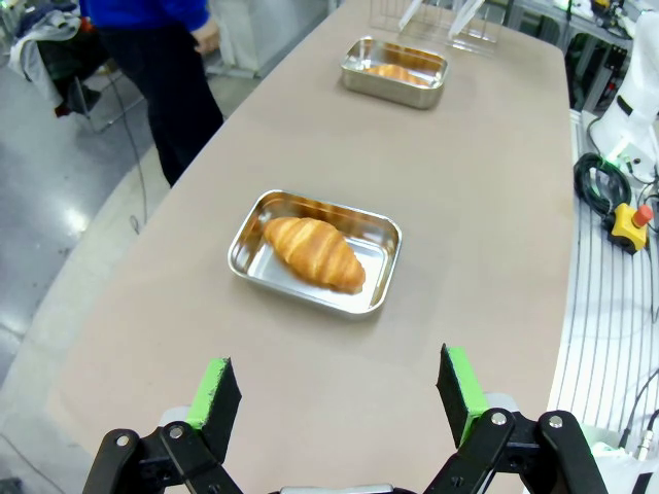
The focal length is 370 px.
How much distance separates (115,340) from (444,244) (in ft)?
1.490

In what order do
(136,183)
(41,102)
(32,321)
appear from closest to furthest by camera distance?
(32,321) → (136,183) → (41,102)

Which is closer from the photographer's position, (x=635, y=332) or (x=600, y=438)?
(x=600, y=438)

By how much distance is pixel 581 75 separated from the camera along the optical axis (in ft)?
5.034

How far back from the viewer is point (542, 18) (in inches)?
58.92

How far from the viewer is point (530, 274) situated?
1.503ft

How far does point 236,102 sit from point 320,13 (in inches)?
36.26

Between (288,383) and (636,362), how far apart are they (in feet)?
2.075

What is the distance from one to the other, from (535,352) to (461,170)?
0.293 metres

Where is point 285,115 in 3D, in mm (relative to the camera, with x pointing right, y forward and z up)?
(-75, 612, 235)

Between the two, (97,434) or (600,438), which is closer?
(97,434)

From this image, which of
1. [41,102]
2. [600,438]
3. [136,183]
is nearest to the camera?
[600,438]

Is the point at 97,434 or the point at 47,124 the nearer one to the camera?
the point at 97,434

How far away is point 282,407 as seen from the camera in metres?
0.388

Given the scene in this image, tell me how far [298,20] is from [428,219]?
2.138 m

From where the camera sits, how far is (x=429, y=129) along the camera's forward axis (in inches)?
23.25

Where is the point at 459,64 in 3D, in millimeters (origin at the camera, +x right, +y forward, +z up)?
(277, 693, 400)

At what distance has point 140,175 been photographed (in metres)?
1.727

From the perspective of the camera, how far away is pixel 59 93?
163.7cm

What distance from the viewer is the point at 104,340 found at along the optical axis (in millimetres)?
425

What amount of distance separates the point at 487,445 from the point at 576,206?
0.786 metres

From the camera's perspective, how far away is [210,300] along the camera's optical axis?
45.2cm

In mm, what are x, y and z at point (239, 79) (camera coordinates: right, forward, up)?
(-548, 2072, 1054)
